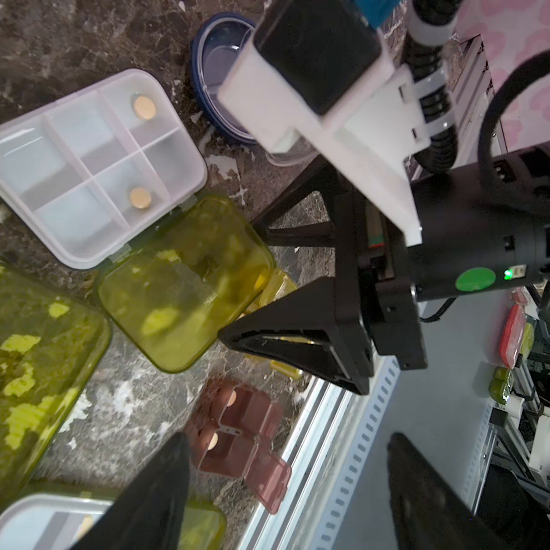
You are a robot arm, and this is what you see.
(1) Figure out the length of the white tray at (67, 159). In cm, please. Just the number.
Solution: 9.3
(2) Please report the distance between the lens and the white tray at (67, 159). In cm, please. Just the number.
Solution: 14.7
